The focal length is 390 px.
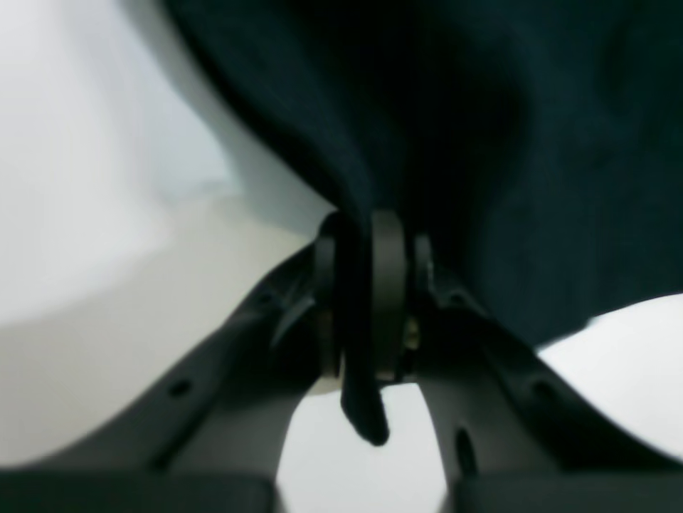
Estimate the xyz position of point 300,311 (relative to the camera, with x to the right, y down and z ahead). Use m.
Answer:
(-0.009, 0.012, 0.084)

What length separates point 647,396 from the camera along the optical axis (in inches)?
5.77

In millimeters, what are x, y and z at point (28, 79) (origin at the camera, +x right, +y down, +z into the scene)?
(-79, -45, 103)

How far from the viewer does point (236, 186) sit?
0.376 ft

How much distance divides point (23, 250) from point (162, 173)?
0.040 meters

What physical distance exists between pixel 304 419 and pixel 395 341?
0.048 meters

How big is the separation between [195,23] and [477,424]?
0.119m

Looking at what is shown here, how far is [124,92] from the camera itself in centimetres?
10.9

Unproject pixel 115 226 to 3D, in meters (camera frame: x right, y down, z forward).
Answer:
(-0.061, -0.008, 0.109)

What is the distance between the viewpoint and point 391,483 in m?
0.128

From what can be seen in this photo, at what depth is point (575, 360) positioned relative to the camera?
5.57 inches

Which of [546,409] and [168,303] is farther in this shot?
[168,303]

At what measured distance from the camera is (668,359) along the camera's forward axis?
0.484 ft

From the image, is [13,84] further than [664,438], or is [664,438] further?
[664,438]

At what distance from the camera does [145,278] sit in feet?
0.366

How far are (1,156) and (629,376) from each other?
21.9cm

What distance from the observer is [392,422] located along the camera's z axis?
12.7 centimetres

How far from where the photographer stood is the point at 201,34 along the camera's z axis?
0.348 ft

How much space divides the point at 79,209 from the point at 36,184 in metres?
0.012

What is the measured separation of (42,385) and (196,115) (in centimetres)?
8.6

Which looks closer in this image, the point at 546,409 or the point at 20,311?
the point at 546,409

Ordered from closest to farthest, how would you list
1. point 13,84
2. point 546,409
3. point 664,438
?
point 546,409 → point 13,84 → point 664,438

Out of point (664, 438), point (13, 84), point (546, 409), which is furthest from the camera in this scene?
point (664, 438)
